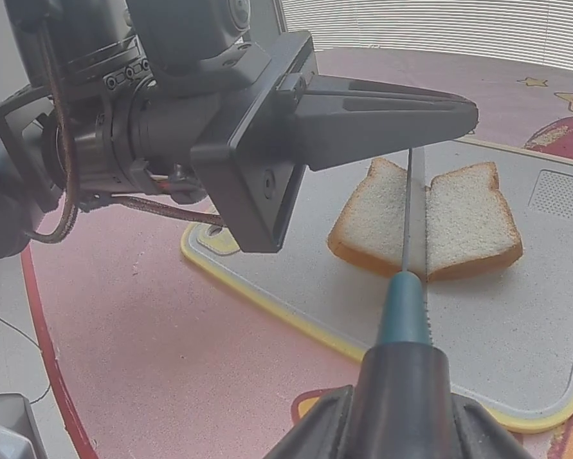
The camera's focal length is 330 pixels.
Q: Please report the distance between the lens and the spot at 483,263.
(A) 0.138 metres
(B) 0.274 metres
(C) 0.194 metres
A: (A) 0.138 metres
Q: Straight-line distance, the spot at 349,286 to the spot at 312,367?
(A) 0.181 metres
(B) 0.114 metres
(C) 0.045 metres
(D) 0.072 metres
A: (C) 0.045 metres
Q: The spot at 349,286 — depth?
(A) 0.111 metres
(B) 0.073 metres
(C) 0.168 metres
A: (C) 0.168 metres
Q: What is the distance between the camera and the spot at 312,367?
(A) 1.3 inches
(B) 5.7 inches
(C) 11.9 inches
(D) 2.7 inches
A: (B) 5.7 inches
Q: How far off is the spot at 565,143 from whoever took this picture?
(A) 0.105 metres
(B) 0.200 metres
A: (B) 0.200 metres
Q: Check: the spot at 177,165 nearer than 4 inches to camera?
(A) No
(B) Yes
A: (A) No
